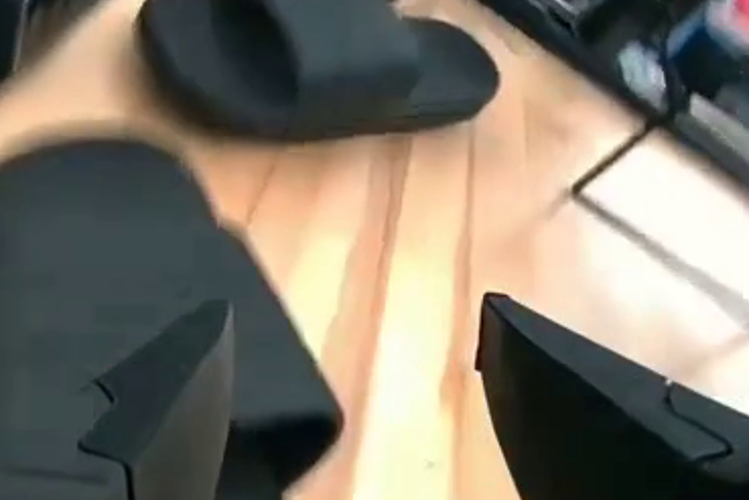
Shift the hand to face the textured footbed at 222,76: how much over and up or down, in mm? 42 mm left / 8 mm up
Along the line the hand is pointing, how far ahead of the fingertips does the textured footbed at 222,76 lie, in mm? About 203 mm
